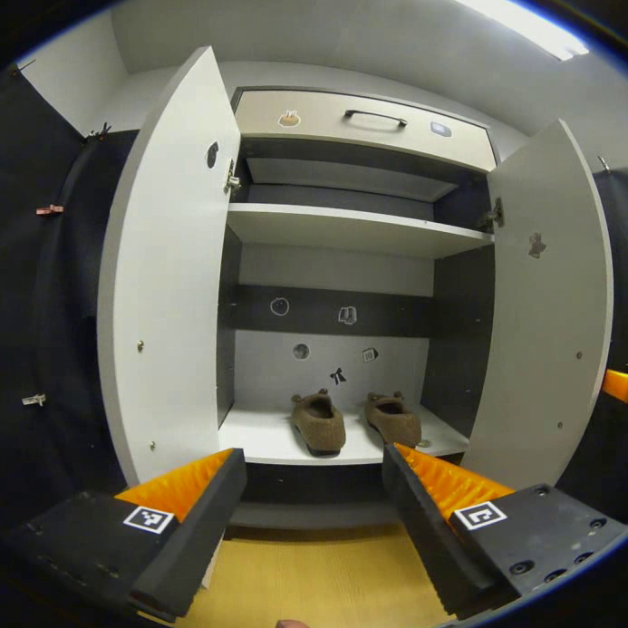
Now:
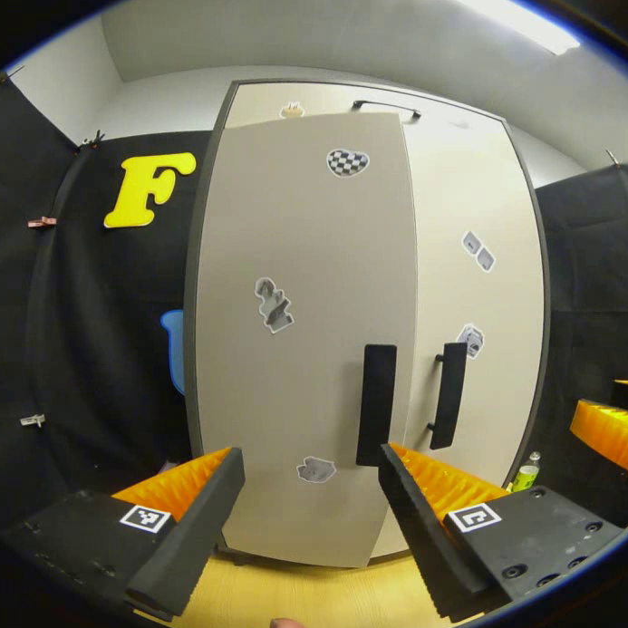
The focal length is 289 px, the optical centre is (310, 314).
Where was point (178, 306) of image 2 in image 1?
hidden
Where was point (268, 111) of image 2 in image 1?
[268, 118]
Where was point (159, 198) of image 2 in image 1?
hidden
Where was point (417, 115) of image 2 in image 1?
[402, 124]
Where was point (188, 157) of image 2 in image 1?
hidden
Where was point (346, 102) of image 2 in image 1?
[338, 112]
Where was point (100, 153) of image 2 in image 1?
[106, 145]
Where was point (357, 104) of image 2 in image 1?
[348, 114]
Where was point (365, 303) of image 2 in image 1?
moved
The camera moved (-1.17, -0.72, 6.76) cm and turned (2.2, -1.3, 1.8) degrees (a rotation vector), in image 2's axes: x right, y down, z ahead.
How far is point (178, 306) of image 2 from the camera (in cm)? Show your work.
Same point in image 1: hidden, so can't triangulate
Depth by eye ≈ 84.6 cm
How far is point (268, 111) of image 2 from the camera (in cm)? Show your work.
Same point in image 1: (268, 118)
Lens distortion: too large to triangulate
Depth by eye ≈ 35.8 cm
